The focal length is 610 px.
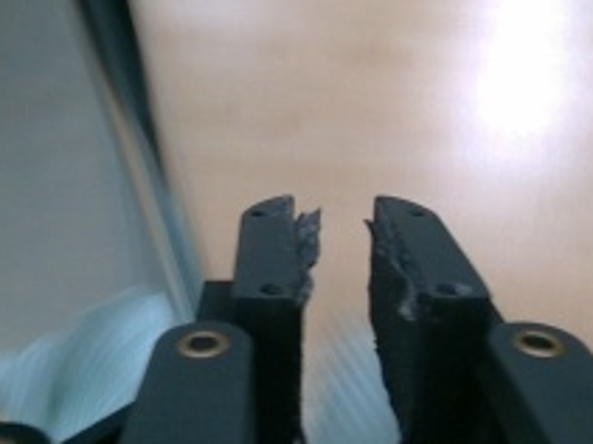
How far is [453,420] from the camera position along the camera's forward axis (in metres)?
0.079

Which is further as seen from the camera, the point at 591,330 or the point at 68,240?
the point at 68,240

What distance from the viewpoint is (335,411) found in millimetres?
192

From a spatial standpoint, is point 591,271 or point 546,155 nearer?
point 591,271

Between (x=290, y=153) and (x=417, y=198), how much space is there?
0.061 metres

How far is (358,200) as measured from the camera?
255 millimetres

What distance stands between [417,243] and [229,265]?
0.151 meters

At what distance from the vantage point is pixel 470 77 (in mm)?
308

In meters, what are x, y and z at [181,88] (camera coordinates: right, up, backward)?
(-0.060, 0.069, -0.315)

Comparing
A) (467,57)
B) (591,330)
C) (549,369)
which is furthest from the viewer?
(467,57)

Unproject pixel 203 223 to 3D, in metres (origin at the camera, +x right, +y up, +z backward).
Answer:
(-0.038, -0.001, -0.250)

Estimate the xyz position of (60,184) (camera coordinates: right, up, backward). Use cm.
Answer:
(-10.5, 1.7, -27.0)

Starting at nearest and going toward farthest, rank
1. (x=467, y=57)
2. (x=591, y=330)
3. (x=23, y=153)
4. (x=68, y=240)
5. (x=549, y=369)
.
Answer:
(x=549, y=369) < (x=591, y=330) < (x=68, y=240) < (x=23, y=153) < (x=467, y=57)

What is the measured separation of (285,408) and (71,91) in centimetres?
28.3

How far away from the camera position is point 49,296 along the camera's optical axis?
0.229 meters

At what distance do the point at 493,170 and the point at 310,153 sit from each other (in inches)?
3.13

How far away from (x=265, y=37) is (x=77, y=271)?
0.582 feet

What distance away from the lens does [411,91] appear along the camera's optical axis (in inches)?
11.94

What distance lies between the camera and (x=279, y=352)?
0.078 m

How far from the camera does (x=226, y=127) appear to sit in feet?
0.958

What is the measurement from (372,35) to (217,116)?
0.344ft

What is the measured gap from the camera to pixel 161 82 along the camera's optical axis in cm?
32.0

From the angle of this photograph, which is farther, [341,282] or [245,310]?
[341,282]
